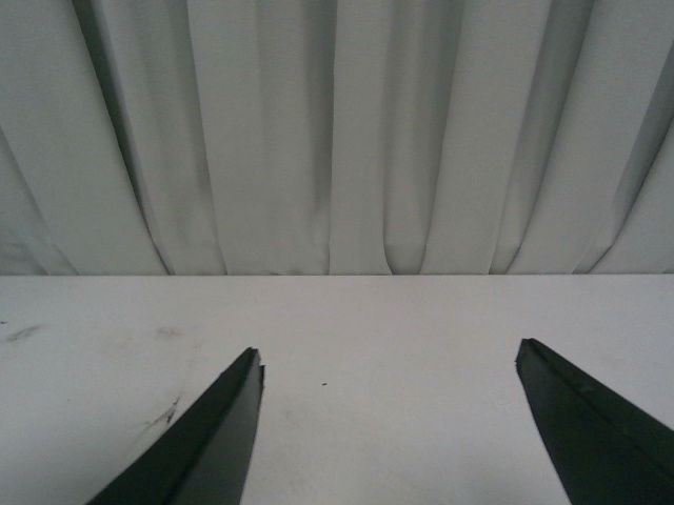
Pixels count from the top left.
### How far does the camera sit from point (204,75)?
It's about 410 mm away.

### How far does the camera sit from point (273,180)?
It's about 487 mm away.

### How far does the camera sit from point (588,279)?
It's about 585 mm away.

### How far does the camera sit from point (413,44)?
It's about 411 mm away.

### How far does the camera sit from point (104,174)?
It's about 489 mm away.

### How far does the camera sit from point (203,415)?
It's about 77 mm away.

